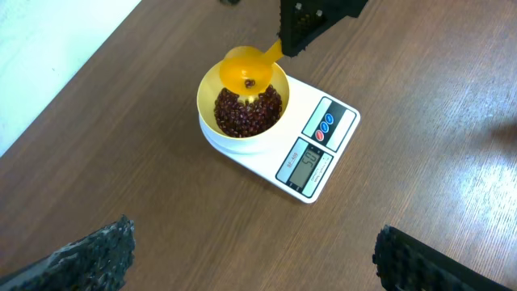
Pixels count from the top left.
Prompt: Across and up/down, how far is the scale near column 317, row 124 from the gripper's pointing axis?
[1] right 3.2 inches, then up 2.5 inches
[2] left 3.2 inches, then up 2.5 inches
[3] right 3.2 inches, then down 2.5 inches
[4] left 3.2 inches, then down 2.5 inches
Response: [3] right 3.2 inches, then down 2.5 inches

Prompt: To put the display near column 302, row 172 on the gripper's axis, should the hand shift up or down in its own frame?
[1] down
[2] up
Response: [1] down

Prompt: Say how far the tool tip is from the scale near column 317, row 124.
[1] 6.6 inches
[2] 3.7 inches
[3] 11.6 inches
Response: [3] 11.6 inches

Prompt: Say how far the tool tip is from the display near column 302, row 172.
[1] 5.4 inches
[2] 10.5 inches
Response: [2] 10.5 inches

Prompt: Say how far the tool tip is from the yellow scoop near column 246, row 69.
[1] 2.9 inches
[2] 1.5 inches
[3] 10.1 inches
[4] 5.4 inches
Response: [3] 10.1 inches

